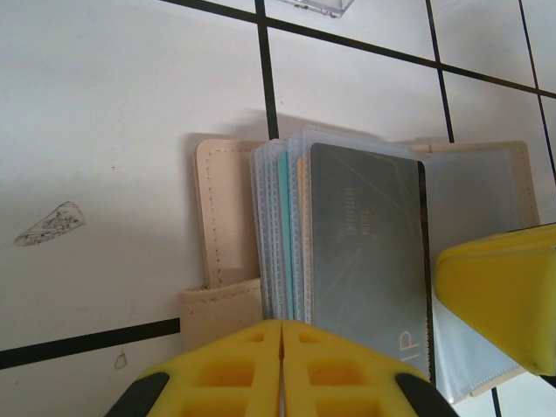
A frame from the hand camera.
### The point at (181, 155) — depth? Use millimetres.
Somewhere near 102 millimetres.

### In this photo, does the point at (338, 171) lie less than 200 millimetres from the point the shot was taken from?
yes

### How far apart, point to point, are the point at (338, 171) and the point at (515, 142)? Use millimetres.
143 millimetres

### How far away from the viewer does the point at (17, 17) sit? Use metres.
It's roughly 0.087 metres from the lens.

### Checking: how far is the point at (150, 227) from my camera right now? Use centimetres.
Around 9.5 centimetres.

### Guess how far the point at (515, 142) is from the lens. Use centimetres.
Around 19.0 centimetres.

